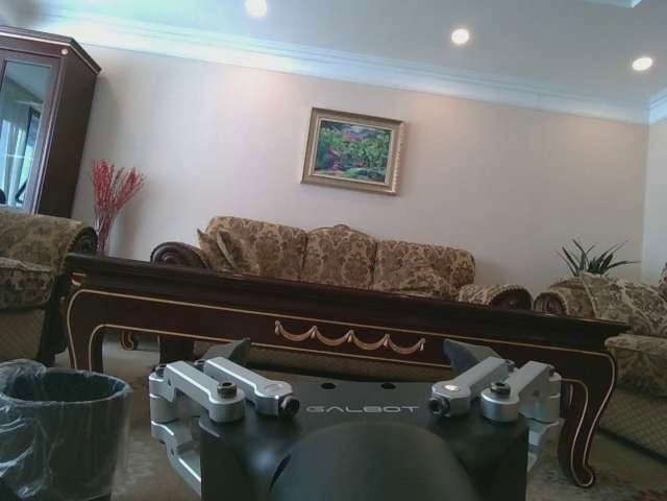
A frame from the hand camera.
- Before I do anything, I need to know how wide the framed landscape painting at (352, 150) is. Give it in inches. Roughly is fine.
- About 31 in, judging by the image.
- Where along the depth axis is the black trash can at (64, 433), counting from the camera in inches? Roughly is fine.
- The depth is 25 in.
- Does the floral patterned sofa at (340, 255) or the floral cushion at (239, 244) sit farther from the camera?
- The more distant is the floral patterned sofa.
